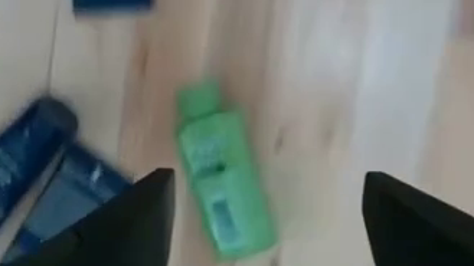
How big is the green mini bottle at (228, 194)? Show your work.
Actual size ≈ 9.8 cm
Edges: (196, 85), (247, 256)
Apparent size = √((247 − 196)² + (256 − 85)²) = 178 px
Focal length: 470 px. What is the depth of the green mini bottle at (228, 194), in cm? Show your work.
Distance = focal length × actual size ÷ apparent size = 470 × 9.8 ÷ 178 = 25.9 cm
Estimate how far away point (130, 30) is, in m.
0.269
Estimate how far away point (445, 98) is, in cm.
26.6
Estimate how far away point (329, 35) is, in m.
0.265
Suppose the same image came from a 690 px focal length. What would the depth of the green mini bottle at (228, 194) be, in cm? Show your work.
Distance = focal length × actual size ÷ apparent size = 690 × 9.8 ÷ 178 = 38.0 cm
